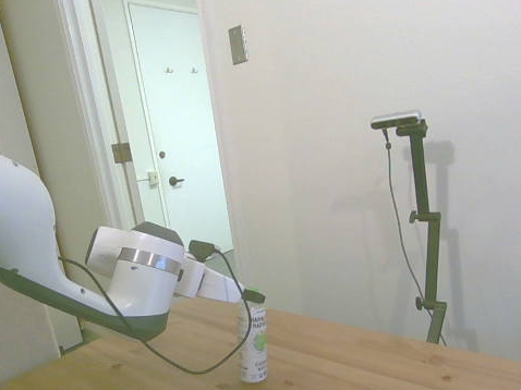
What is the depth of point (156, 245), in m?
0.639
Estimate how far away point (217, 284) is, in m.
0.734
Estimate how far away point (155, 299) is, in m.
0.633
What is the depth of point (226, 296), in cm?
74.2
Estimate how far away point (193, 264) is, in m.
0.731
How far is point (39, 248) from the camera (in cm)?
50.4
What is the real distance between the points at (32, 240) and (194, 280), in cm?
28.2
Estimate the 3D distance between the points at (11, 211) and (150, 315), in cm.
23.9
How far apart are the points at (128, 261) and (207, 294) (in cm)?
15.4
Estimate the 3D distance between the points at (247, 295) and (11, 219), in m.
0.470
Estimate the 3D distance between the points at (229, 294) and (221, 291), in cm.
1.6
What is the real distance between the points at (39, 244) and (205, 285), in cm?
29.1
